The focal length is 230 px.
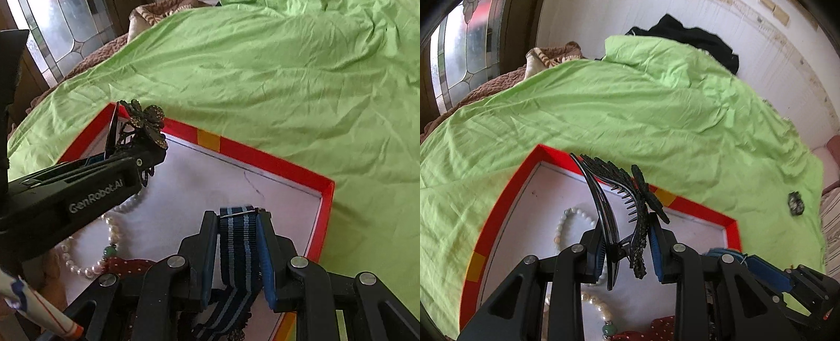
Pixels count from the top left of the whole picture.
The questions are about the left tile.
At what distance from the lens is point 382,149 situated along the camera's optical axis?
20.7 cm

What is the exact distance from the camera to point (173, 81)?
0.32m

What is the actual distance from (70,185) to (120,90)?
0.958 feet

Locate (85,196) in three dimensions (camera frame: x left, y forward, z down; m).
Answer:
(0.053, 0.086, 0.012)

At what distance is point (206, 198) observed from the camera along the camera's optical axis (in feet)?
0.67

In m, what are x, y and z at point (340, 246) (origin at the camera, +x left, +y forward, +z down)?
(-0.111, 0.166, 0.068)

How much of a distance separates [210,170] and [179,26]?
335 millimetres

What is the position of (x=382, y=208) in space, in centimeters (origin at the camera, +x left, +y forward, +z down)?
(-16.6, 17.4, 4.0)

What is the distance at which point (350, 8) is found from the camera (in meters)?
0.28

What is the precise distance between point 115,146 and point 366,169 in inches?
9.56

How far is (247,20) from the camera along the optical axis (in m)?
0.33

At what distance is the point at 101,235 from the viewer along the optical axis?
190mm

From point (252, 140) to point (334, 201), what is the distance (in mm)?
106

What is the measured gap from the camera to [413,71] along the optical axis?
0.789ft

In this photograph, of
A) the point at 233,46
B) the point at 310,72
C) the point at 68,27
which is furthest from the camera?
the point at 68,27

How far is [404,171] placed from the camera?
0.608 ft

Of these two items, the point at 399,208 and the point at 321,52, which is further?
the point at 321,52

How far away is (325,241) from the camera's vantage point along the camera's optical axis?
0.17m

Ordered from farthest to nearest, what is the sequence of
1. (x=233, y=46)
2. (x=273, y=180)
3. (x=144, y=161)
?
(x=233, y=46)
(x=273, y=180)
(x=144, y=161)

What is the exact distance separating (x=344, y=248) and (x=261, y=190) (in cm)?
9.3

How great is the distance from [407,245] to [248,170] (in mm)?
179

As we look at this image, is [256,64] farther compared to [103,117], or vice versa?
[256,64]
